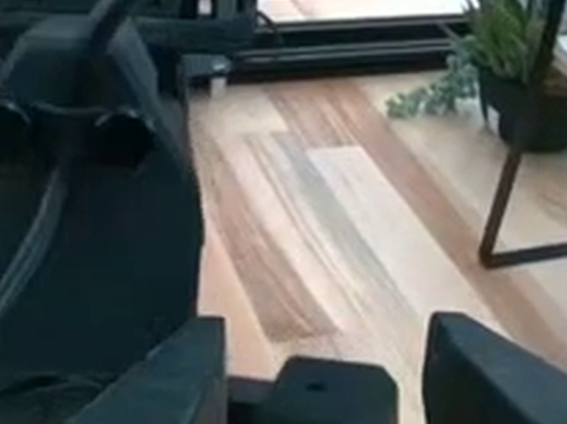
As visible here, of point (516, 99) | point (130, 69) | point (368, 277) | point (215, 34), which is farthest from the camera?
point (516, 99)

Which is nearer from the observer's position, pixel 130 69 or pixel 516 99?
pixel 130 69

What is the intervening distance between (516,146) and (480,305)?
0.310 feet

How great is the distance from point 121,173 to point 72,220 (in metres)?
0.015

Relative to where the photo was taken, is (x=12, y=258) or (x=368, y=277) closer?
(x=12, y=258)

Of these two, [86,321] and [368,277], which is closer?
[86,321]

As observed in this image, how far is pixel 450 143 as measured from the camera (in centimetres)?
67.3

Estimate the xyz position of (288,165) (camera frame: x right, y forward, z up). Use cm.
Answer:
(0.3, 62.3, 3.3)

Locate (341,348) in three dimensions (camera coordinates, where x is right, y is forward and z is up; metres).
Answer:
(0.030, 0.474, -0.073)

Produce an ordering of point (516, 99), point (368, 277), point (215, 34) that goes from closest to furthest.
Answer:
point (215, 34) < point (368, 277) < point (516, 99)

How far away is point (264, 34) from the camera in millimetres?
770

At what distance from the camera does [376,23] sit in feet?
2.654

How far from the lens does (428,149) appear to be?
2.170 ft

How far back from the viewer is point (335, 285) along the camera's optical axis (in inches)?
20.39

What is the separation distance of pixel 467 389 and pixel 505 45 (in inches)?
22.61

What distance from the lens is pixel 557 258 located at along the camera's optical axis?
563 mm

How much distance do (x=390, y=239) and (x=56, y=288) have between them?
15.36 inches

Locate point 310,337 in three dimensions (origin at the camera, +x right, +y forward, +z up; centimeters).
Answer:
(1.4, 47.8, -6.8)

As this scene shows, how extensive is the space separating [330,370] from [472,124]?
442mm

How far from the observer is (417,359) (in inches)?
18.59

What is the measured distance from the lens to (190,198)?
18.7cm

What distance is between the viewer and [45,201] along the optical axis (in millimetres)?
182

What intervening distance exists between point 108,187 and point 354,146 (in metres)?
0.480
